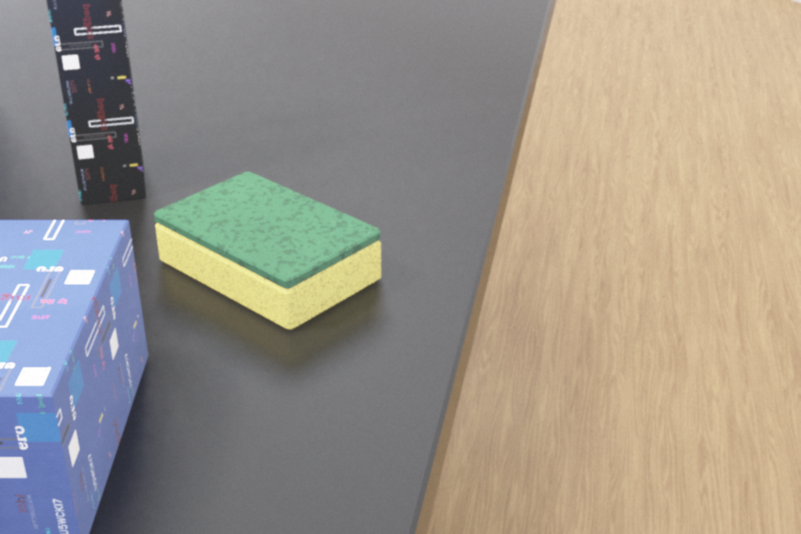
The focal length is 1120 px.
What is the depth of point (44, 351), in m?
0.399
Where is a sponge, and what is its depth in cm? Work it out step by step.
Position in the image: (269, 248)
Endpoints: (168, 206), (358, 290)
Apparent size = √((358 - 168)² + (290 - 206)²) = 208 px
True size ≈ 11.1 cm
Distance from the camera = focal length · true size / apparent size = 1120 · 11.1 / 208 = 59.8 cm
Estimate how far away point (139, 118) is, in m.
0.759
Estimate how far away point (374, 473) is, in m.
0.451
